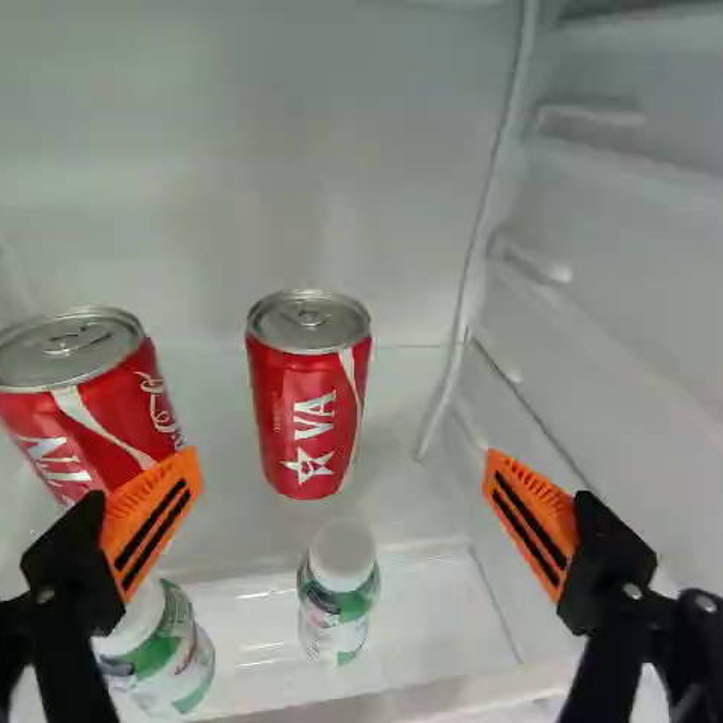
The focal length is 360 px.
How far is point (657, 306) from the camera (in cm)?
17.6
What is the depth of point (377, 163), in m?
0.270
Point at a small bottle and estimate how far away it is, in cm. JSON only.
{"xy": [339, 583], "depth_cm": 20.2}
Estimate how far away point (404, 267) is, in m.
0.320
